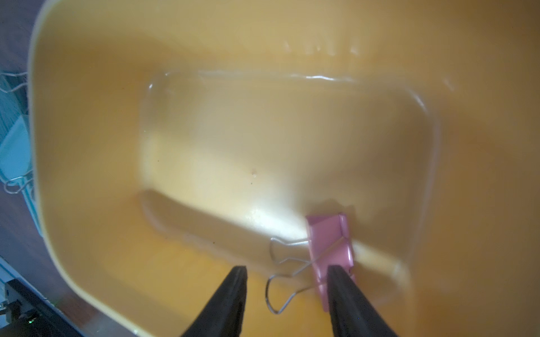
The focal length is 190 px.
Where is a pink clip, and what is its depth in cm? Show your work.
Location: (327, 228)
Opposite edges: (312, 264), (353, 257)
Size in the image = √((353 - 312)² + (264 - 257)²) = 42 px
Actual size ≈ 2.6 cm
Depth = focal length · actual size / size in the image = 190 · 2.6 / 42 = 11.8 cm
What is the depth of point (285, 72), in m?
0.129
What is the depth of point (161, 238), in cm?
16.3
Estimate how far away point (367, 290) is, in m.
0.124
